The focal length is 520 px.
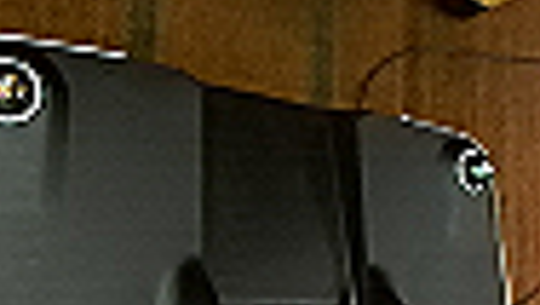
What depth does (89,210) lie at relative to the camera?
0.439m

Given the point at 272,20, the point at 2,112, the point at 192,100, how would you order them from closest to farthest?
the point at 2,112 < the point at 192,100 < the point at 272,20

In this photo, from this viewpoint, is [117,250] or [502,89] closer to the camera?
[117,250]

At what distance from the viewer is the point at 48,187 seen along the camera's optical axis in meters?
0.432

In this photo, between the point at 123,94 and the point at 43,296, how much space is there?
186 millimetres

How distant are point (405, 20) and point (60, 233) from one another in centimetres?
86.3

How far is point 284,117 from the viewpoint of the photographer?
594 millimetres

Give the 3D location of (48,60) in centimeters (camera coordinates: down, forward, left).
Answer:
(-7.7, 45.3, 18.8)

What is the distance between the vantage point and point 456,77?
1.136 m

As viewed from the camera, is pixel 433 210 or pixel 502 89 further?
pixel 502 89

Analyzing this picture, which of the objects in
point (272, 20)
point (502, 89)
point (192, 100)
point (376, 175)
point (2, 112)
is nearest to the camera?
point (2, 112)

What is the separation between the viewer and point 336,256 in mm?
567

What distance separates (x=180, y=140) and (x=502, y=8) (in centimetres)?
102.2

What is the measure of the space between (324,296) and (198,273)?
157 millimetres

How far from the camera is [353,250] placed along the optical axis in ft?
1.858

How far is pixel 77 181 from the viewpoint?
442mm

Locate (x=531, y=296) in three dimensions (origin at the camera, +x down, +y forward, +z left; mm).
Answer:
(317, 1126, -576)

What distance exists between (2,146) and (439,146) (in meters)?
0.482

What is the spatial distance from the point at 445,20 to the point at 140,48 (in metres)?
0.676

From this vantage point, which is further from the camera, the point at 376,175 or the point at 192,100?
the point at 376,175

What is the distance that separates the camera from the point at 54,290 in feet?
1.367

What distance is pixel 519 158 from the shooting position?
1.182m

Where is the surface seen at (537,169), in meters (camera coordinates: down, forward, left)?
(0.041, 1.201, -0.614)
